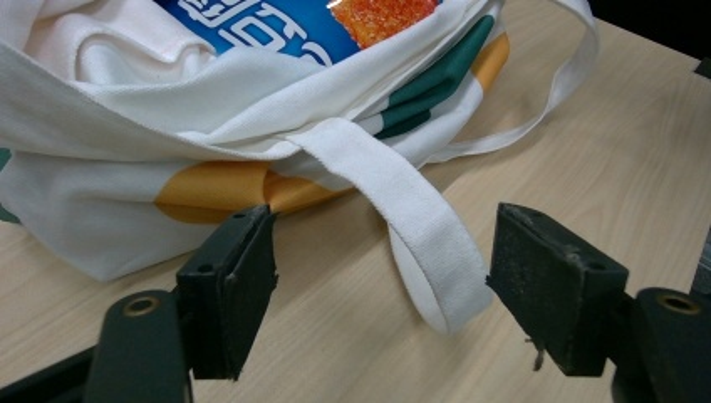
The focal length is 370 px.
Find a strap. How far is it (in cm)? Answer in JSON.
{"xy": [418, 230], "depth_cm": 12.6}
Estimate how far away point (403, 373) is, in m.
0.167
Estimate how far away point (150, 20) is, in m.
0.190
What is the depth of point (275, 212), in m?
0.155
